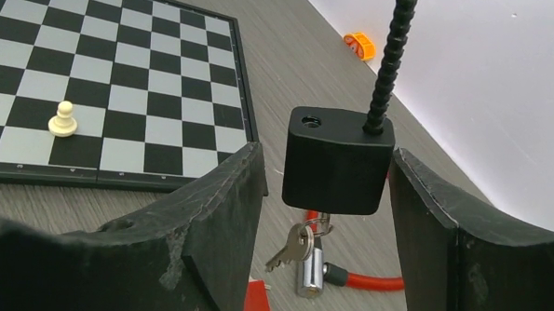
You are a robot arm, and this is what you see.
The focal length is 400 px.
(1) Does the TCP fall short of the white pawn after 70 mm along its heading? Reply YES or NO.
Solution: YES
(2) Does the white pawn appear on the left or right relative to the tool tip?
Solution: left
(3) I need to know whether the silver cylinder is less than 200 mm from the hand's fingertips. Reply YES or NO.
Solution: NO
